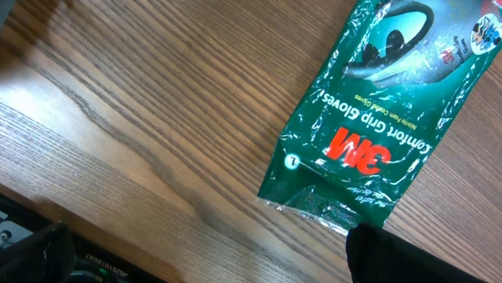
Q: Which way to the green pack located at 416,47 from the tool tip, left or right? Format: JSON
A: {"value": "right"}
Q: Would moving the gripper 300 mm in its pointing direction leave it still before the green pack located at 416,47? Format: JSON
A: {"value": false}
